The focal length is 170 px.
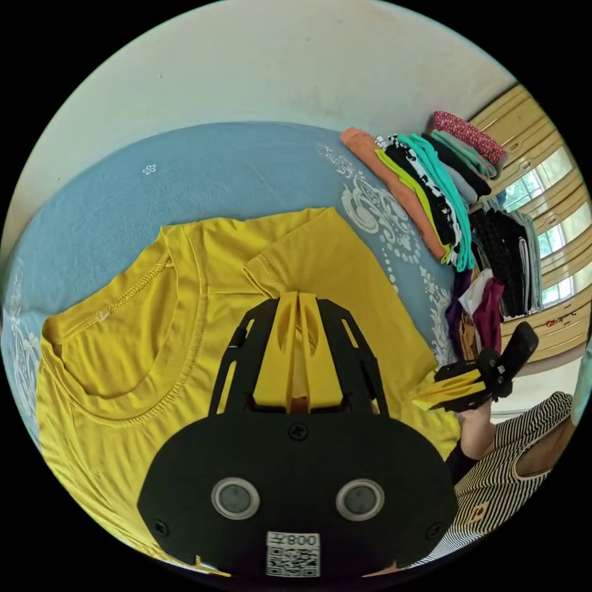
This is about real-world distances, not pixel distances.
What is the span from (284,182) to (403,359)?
0.335 m

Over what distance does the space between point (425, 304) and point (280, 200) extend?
0.338 metres

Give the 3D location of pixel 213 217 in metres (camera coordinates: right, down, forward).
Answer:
(-0.103, -0.103, 0.185)

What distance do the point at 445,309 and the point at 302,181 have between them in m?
0.434

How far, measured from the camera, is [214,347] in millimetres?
149

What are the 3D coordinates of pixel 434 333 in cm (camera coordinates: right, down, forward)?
(28.8, 6.7, 29.6)

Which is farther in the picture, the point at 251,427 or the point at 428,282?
the point at 428,282

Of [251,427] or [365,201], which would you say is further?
[365,201]

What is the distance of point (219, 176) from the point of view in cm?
20.3

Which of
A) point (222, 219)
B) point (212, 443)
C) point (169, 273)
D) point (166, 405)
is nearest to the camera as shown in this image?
point (212, 443)

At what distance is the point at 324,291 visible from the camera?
20.7 cm

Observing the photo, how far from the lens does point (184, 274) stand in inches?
6.02

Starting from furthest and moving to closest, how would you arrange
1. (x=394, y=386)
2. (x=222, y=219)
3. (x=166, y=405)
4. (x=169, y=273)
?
(x=394, y=386)
(x=222, y=219)
(x=169, y=273)
(x=166, y=405)

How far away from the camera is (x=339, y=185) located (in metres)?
0.296

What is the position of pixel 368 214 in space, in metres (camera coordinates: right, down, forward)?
(0.140, -0.171, 0.303)

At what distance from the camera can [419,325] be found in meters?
0.281

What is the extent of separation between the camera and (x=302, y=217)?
227 millimetres

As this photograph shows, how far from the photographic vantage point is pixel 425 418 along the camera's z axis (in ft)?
0.692

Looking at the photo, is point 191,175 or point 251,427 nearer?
point 251,427

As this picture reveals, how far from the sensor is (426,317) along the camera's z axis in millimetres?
296

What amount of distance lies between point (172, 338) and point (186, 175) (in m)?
0.232

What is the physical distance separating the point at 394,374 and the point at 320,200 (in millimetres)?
295

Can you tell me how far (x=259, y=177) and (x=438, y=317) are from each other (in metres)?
0.453
